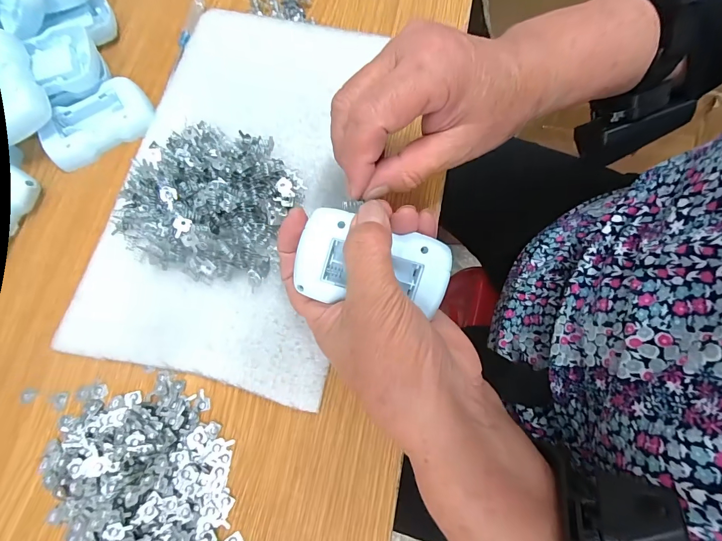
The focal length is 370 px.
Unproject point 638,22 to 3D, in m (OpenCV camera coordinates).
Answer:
(0.160, -0.144, 0.215)

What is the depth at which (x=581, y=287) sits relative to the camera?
271 mm

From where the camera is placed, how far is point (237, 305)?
25.6cm

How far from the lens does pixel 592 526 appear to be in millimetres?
168

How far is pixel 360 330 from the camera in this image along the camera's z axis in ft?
0.576

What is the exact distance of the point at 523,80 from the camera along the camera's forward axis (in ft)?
0.651

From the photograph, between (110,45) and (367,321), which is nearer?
(367,321)

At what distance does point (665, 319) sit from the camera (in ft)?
0.673

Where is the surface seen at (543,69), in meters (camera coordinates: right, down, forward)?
(0.101, -0.112, 0.206)

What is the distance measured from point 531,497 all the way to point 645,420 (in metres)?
0.072

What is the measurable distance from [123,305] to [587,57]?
1.085ft

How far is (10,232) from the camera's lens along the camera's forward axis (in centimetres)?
28.3

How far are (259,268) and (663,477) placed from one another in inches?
9.80

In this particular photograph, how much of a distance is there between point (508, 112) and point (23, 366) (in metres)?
0.354

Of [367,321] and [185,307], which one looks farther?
[185,307]

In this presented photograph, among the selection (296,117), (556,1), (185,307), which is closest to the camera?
(185,307)

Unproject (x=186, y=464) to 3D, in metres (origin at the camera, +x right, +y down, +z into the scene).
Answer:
(-0.108, 0.120, 0.230)

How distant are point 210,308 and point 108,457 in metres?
0.107

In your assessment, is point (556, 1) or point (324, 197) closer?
point (324, 197)

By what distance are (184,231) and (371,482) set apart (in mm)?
200

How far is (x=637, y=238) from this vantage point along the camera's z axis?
0.248 metres

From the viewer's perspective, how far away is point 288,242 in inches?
8.73

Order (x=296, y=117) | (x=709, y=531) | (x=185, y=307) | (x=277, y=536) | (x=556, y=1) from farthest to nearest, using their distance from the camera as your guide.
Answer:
(x=556, y=1) > (x=296, y=117) > (x=185, y=307) > (x=277, y=536) > (x=709, y=531)
